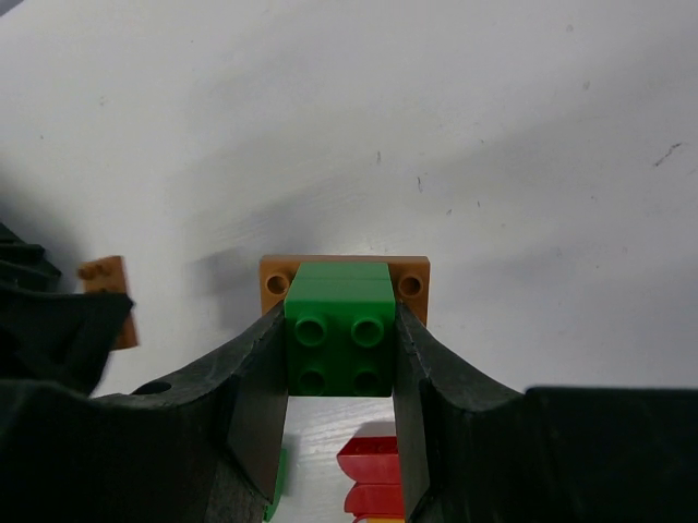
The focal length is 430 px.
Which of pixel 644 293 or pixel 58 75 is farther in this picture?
pixel 58 75

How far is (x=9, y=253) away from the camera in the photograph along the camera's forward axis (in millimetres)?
373

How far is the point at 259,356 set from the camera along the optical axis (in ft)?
0.313

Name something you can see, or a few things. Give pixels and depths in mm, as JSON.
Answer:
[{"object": "green brick", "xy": [339, 311], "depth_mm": 126}]

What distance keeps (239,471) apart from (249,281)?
27.4cm

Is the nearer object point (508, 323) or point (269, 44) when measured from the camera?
point (508, 323)

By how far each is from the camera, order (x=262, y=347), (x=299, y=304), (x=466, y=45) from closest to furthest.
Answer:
(x=262, y=347), (x=299, y=304), (x=466, y=45)

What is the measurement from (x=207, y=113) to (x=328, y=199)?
0.444 feet

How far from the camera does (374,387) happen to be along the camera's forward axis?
0.132 m

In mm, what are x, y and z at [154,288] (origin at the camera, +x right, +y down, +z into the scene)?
(-178, 25, 372)

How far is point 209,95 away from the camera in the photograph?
35.9cm

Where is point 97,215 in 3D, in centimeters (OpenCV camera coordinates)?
(-24.2, -4.1, 39.5)

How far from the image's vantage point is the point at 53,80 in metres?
0.416

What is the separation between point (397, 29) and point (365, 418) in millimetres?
285

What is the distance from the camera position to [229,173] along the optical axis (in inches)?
13.83

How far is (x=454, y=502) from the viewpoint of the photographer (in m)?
0.060

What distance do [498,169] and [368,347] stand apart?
0.669 feet

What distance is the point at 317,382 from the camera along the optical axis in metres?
0.132
